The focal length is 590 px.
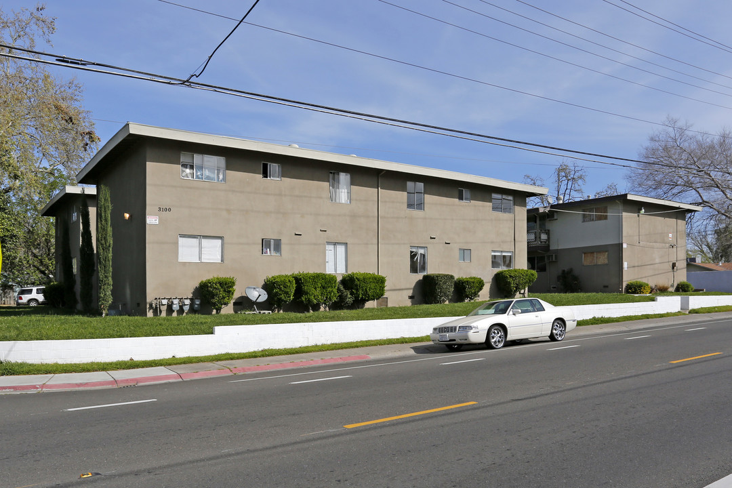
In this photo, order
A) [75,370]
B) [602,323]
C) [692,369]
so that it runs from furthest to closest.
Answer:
[602,323] > [75,370] > [692,369]

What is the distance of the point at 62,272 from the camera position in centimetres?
3109

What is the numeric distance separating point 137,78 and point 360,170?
14.5 metres

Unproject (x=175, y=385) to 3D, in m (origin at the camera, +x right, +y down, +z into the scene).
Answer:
(-3.94, 2.93, 12.12)

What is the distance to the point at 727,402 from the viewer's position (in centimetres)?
845

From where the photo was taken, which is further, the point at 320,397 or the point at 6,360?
the point at 6,360

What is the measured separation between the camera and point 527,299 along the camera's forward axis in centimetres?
1814

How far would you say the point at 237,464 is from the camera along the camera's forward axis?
588 cm

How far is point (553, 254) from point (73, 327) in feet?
118

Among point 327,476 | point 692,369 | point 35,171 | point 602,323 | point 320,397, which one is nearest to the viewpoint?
point 327,476

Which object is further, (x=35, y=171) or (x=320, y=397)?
(x=35, y=171)

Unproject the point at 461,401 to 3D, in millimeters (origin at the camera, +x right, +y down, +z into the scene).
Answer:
(1450, 2399, 8906)

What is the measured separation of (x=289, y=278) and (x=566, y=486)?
18.2 meters

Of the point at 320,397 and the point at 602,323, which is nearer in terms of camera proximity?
the point at 320,397

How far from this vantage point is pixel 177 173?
21.7 m

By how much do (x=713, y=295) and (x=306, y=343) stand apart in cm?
2934

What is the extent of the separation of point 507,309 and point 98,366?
11254 mm

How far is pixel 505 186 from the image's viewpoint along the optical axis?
31.6 m

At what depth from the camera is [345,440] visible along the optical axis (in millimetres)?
6754

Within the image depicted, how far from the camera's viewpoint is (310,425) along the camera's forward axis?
7.59 m

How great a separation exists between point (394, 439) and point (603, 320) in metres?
22.2

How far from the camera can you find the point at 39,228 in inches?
1909

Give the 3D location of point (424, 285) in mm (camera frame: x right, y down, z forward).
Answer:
(2801, 1992, 27953)
